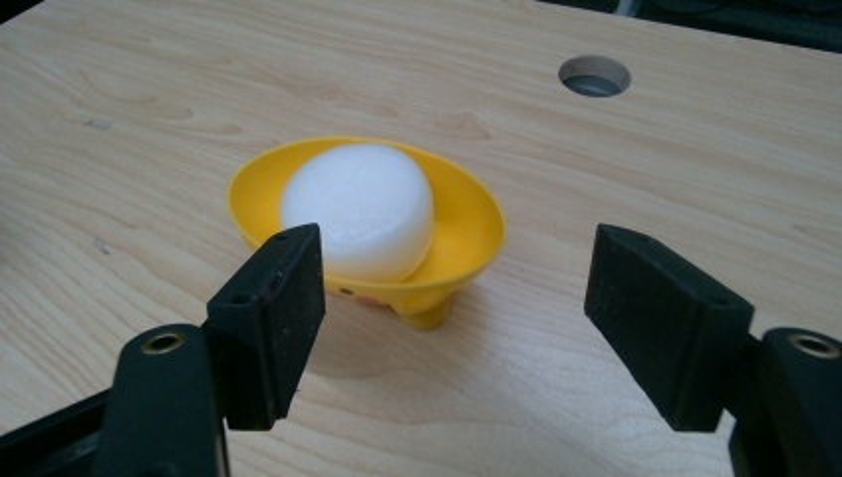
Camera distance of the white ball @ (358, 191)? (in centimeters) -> 17.5 centimeters
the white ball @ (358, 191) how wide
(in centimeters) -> 6.3 centimeters
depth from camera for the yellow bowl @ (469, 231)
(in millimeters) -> 197 millimeters
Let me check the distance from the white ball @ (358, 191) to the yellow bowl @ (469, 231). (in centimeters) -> 5.5 centimeters
